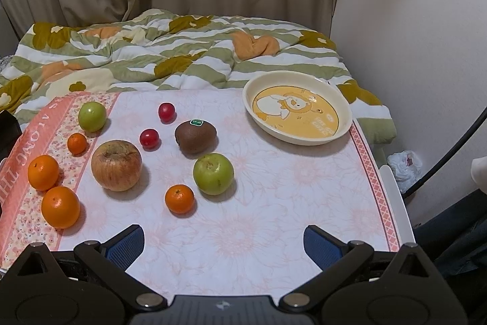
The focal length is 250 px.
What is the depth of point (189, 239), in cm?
29.8
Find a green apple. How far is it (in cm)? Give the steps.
Position in the image: (213, 169)
Edges: (204, 155), (223, 192)
Size in the image = sqrt((223 - 204)^2 + (192 - 155)^2) = 42 px
True size ≈ 5.2 cm
Depth = focal length * true size / size in the image = 250 * 5.2 / 42 = 31.0 cm
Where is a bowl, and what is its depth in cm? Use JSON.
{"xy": [299, 109], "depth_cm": 44.4}
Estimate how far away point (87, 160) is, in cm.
37.5
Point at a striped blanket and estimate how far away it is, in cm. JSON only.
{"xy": [161, 49], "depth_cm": 97.4}
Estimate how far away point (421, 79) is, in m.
0.625
